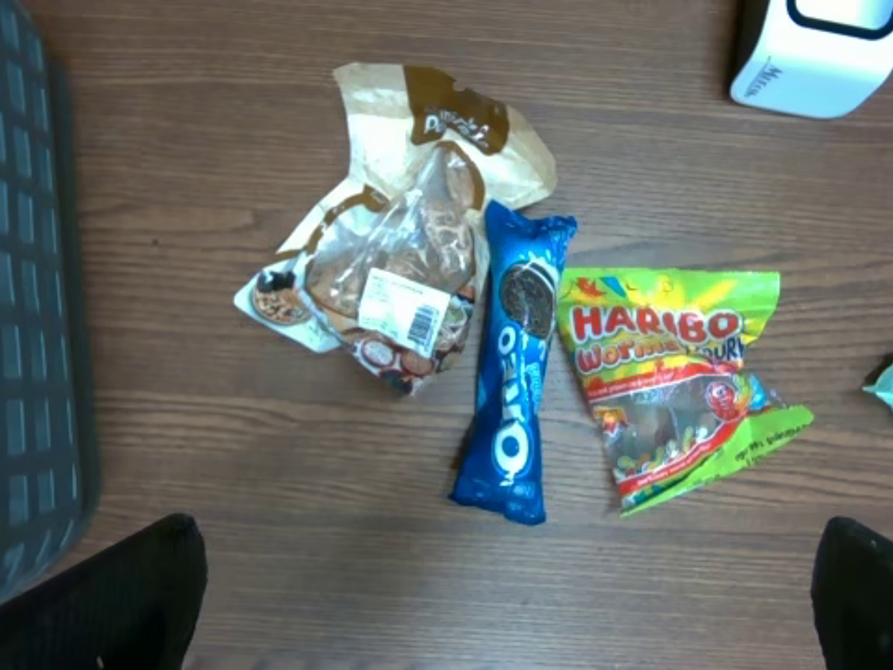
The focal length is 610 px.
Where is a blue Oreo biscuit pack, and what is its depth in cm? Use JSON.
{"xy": [495, 486], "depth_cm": 35.9}
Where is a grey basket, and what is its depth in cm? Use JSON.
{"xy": [0, 494], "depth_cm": 27.2}
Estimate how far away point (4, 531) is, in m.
0.273
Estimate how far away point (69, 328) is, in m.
0.364
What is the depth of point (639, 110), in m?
0.424
